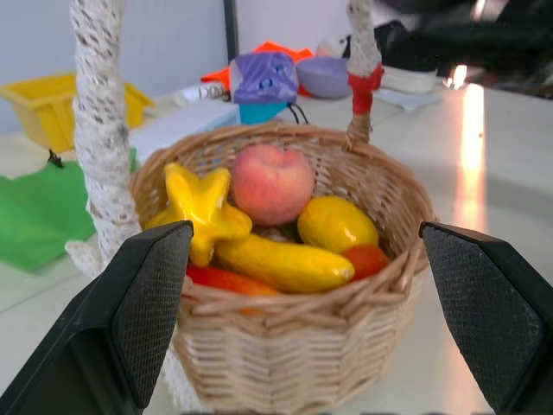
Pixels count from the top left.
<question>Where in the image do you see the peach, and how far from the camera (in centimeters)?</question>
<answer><270, 184>, 25.7 centimetres</answer>
